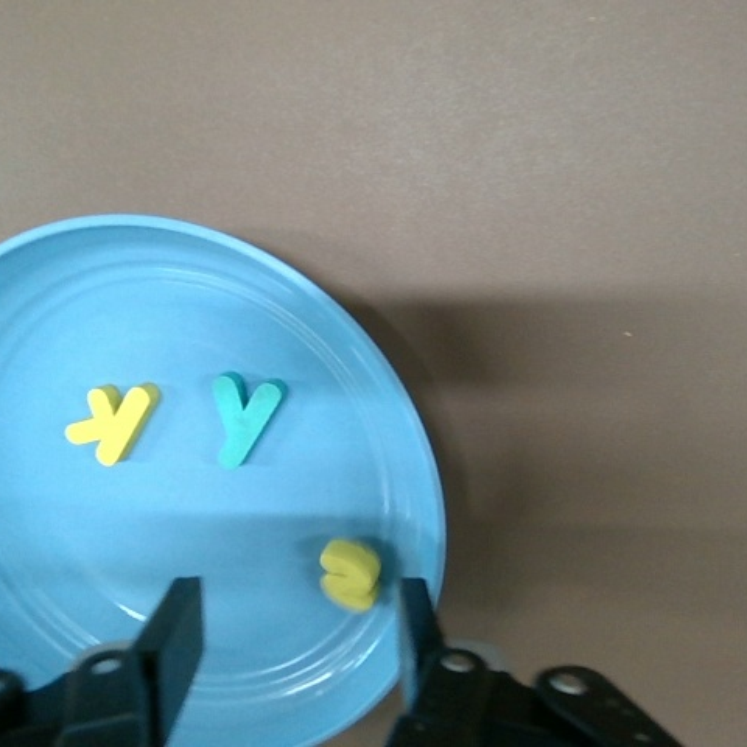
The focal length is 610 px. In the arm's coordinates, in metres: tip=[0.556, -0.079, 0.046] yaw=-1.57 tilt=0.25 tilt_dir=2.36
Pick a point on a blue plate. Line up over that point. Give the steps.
Blue plate: at (21, 514)
Going straight down, the gripper lands at: (329, 527)
Offset right in the picture ~ -0.118 m
Offset up in the picture ~ -0.004 m
Picture right, in the arm's axes = (cos(yaw), sin(yaw)) = (cos(-1.57), sin(-1.57)) = (0.001, -1.000)
Picture up, in the arm's axes = (-sin(yaw), cos(yaw)) = (1.000, 0.001)
Move = offset right * picture right + offset up * picture up = -0.118 * (0.001, -1.000) + (-0.004) * (1.000, 0.001) = (-0.004, 0.118) m
Target = tip + move = (0.556, -0.079) + (-0.004, 0.118) = (0.552, 0.039) m
Distance to move = sqrt((-0.004)**2 + 0.118**2) = 0.118 m
Lined up already (within 0.02 m)? 0.118 >= 0.02, so no
